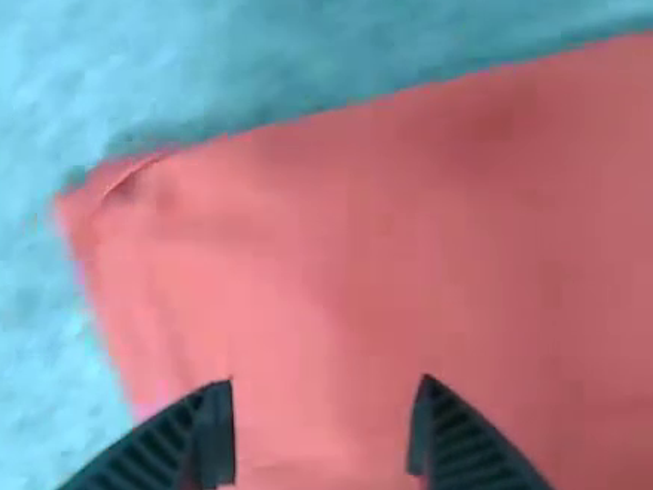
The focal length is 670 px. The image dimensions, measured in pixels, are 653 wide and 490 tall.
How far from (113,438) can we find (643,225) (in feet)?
0.549

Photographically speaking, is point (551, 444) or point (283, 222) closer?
point (283, 222)

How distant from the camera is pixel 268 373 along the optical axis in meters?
0.200

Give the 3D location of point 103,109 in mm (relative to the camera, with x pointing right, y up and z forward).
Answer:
(-60, 36, 178)

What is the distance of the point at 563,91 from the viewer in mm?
186

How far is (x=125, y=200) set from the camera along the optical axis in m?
0.181

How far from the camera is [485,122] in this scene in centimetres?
18.7

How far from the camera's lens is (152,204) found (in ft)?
0.597

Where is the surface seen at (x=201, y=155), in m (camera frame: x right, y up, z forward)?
(-0.033, 0.024, 0.177)

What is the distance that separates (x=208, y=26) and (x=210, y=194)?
0.141ft

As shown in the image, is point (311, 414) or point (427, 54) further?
point (311, 414)

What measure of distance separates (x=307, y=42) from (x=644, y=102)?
0.298 feet

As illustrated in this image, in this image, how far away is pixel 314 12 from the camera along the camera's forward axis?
17.7cm

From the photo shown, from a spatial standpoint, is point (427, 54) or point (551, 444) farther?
point (551, 444)

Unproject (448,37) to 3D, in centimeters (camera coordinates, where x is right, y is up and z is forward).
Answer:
(3.1, 5.3, 18.1)

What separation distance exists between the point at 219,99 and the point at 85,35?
38mm

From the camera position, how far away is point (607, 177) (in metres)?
0.192

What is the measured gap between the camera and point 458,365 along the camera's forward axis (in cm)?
20.4

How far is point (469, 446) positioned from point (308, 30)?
0.382ft

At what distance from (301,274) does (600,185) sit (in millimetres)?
85

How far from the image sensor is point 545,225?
19.4 cm
